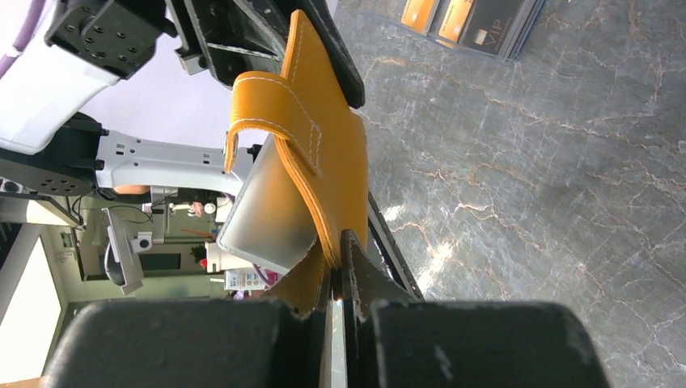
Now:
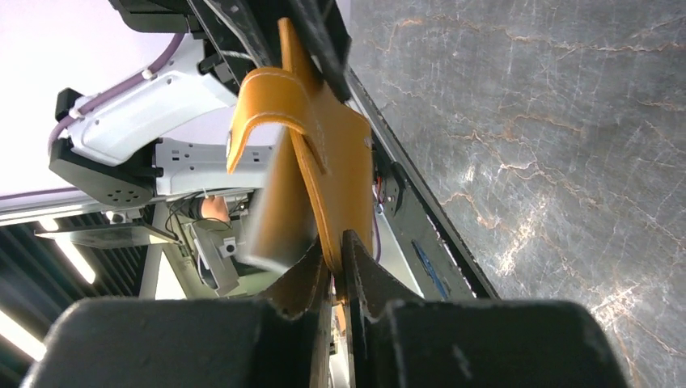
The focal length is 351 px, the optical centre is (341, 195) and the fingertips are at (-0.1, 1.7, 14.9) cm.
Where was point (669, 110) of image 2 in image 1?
[607, 183]
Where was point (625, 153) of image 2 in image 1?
[569, 211]
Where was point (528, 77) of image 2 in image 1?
[498, 134]
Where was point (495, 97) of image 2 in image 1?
[464, 144]
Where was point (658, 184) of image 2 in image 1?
[590, 238]
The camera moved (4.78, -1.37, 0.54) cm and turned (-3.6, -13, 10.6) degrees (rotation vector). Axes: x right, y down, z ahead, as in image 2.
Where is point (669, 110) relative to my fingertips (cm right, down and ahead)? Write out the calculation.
Match in image 1: (607, 183)
Lens distortion: small
With the camera's turn undone = (607, 183) rotated by (3.6, 13, -10.6) degrees = (753, 85)
Disparity in x = 753 - 669 = 84 px
Pixels from centre = 753 - 341 = 412 px
Depth = (focal length * move right - pixels from centre * move ahead) / disparity = (351 * 4.78 - 412 * 0.54) / 84 = (1677.78 - 222.48) / 84 = 1455.3 / 84 = 17.3 cm
Right of the camera: about 16.4 cm
Down from the camera: about -4.3 cm
From the fingertips = (right, down, depth) - fingertips = (16.4, -4.3, 17.3) - (-0.1, 1.7, 14.9) = (16.5, -6.0, 2.4) cm
Between the fingers? no
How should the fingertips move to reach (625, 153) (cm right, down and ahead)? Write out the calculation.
Match in image 1: (569, 211)
Lens distortion: small
With the camera's turn undone = (569, 211) rotated by (3.6, 13, -10.6) degrees = (702, 130)
Disparity in x = 702 - 625 = 77 px
Pixels from centre = 702 - 341 = 361 px
Depth = (focal length * move right - pixels from centre * move ahead) / disparity = (351 * 4.78 - 361 * 0.54) / 77 = (1677.78 - 194.94) / 77 = 1482.84 / 77 = 19.3 cm
Right of the camera: about 15.9 cm
Down from the camera: about -2.3 cm
From the fingertips = (right, down, depth) - fingertips = (15.9, -2.3, 19.3) - (-0.1, 1.7, 14.9) = (16.0, -4.0, 4.4) cm
Between the fingers? no
